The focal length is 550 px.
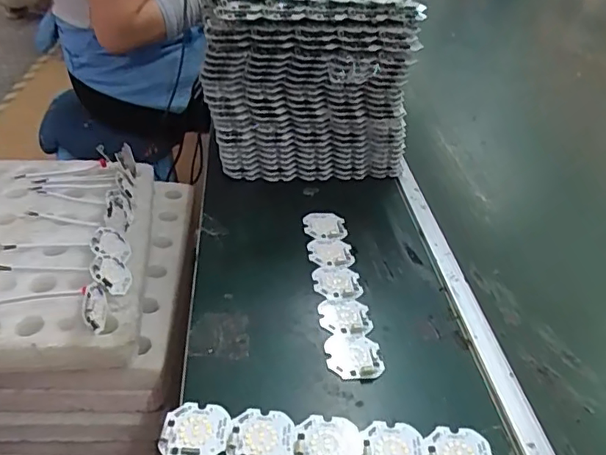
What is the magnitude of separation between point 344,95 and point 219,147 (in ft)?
0.529

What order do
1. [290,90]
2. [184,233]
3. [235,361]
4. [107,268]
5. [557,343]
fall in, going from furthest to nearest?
[184,233]
[290,90]
[107,268]
[557,343]
[235,361]

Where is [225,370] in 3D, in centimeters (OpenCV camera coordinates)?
(-6.4, 11.7, 45.1)

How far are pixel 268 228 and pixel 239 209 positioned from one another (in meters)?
0.055

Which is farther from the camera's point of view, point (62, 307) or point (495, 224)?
point (495, 224)

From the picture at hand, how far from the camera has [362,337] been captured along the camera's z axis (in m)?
0.489

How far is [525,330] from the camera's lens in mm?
523

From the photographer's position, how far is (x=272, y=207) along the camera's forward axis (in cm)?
66.2

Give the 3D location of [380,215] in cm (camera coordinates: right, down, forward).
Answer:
(9.1, -1.5, 64.9)

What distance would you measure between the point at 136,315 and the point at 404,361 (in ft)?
0.894

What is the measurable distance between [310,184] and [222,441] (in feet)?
1.259

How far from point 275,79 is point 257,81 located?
0.020 m

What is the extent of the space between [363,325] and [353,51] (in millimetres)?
301

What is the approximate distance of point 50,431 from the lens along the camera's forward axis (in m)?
0.581

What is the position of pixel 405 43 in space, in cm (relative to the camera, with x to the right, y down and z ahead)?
(11.5, -20.7, 61.9)

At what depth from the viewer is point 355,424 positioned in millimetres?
419

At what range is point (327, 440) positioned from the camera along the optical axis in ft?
1.322

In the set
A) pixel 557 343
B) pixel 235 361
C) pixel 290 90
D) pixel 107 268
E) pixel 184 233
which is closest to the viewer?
pixel 235 361

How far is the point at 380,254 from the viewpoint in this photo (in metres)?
0.589

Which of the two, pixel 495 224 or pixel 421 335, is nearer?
pixel 421 335

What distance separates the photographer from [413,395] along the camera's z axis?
44.3 cm

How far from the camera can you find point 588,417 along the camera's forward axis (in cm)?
46.2
